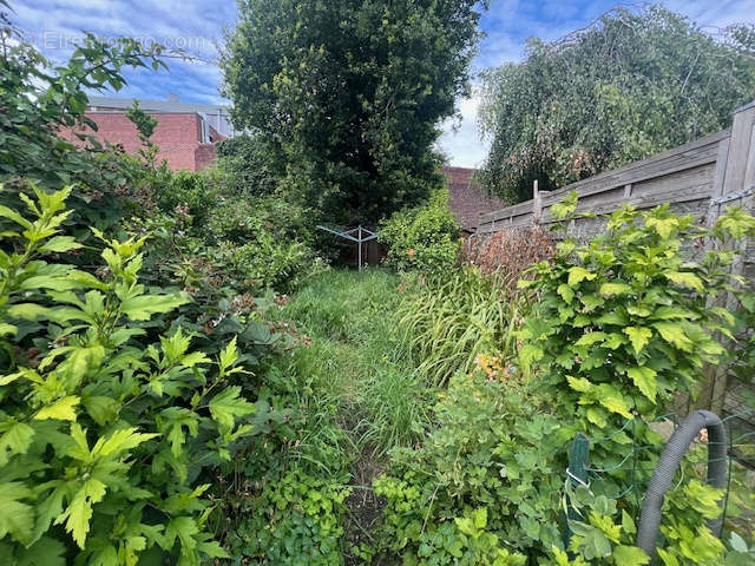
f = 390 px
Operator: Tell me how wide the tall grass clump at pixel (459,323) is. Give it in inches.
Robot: 38.5 in
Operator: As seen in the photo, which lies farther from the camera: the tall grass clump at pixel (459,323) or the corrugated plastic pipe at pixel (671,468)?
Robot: the tall grass clump
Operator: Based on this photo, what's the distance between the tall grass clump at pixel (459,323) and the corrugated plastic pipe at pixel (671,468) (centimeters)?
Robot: 198.2 cm
